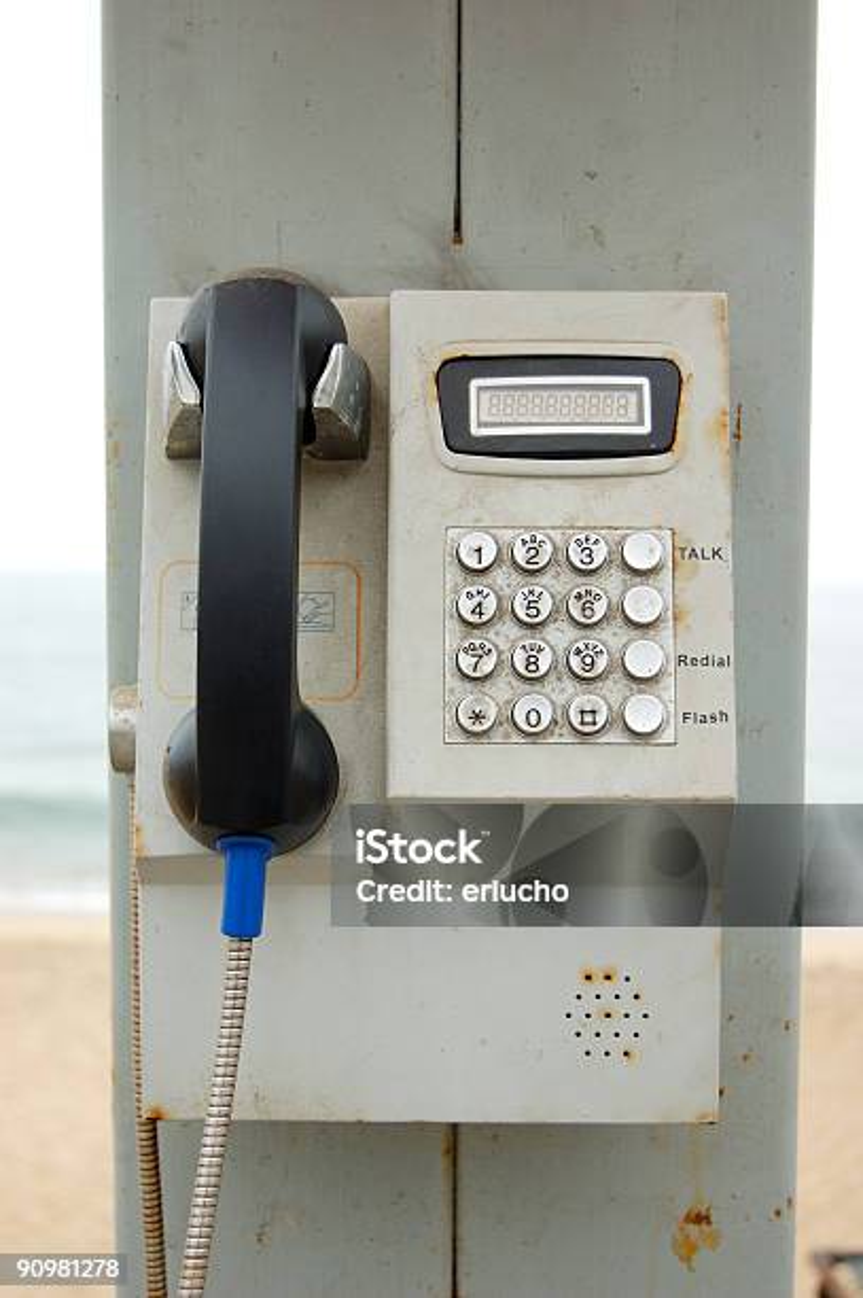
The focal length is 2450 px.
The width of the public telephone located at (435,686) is 22.4 cm.
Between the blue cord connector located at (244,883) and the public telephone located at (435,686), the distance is 10.2 cm.
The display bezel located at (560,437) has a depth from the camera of 93.3 cm.
